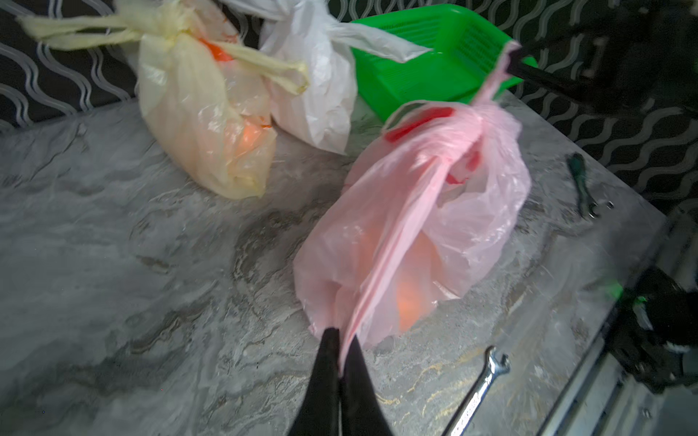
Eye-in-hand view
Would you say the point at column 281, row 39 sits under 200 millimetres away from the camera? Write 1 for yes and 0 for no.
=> 0
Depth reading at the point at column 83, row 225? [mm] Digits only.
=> 324
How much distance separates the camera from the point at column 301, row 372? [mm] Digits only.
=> 280
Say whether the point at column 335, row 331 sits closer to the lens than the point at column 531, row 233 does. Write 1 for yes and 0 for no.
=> 1
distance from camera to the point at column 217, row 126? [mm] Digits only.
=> 283
